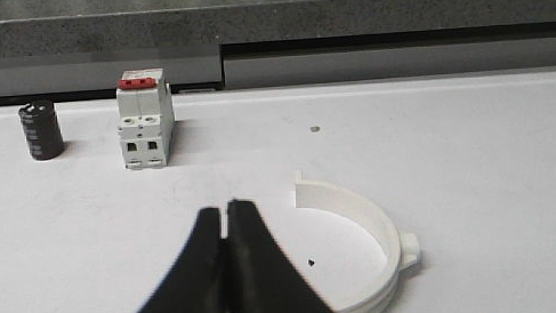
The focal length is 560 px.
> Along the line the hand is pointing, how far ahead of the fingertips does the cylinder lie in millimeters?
350 mm.
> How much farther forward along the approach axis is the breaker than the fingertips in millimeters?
335 mm.
